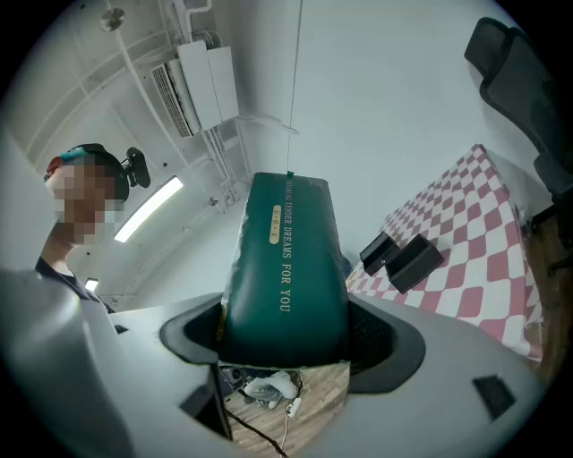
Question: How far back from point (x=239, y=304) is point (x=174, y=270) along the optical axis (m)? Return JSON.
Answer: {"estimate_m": 2.160}

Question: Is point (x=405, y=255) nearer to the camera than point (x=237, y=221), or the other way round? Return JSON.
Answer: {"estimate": "point (x=405, y=255)"}

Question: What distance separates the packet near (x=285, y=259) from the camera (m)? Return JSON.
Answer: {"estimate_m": 0.098}

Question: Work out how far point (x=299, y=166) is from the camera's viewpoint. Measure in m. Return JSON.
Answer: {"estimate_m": 1.652}

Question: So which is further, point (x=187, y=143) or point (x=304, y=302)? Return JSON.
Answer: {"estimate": "point (x=187, y=143)"}

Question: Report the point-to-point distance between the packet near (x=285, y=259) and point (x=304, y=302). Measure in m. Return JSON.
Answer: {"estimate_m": 0.033}

